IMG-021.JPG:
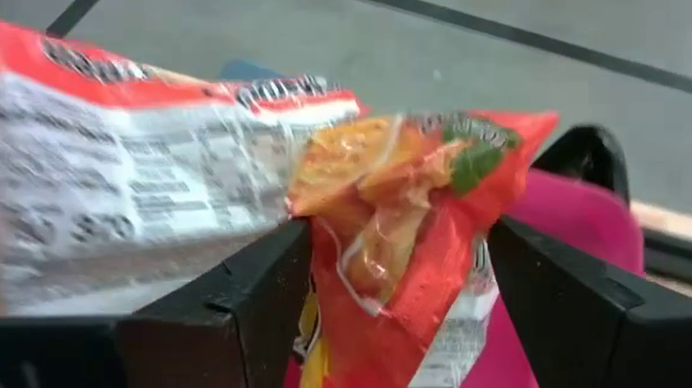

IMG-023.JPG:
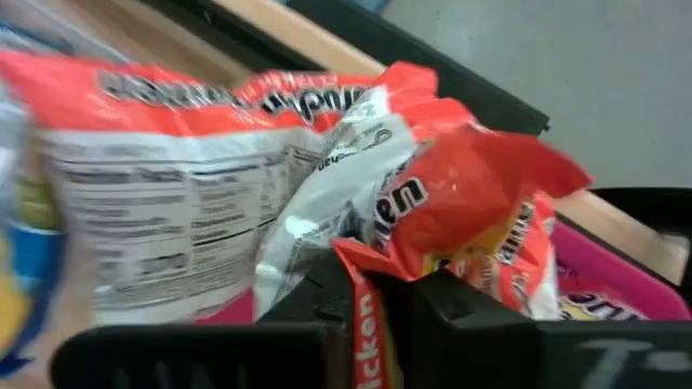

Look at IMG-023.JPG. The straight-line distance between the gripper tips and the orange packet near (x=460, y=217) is 4cm.
